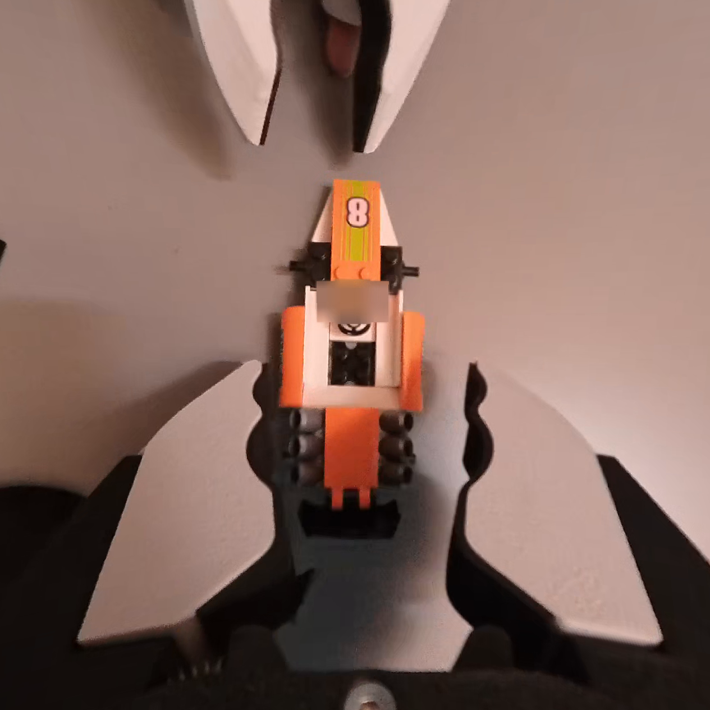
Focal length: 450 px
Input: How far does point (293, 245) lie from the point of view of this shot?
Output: 168 mm from the camera.
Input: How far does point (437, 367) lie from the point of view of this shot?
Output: 163 mm from the camera.
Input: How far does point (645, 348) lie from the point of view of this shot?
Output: 168 mm from the camera.
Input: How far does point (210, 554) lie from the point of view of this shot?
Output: 69 mm from the camera.
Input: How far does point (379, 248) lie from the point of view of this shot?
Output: 154 mm from the camera.
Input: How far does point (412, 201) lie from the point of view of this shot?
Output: 173 mm from the camera.
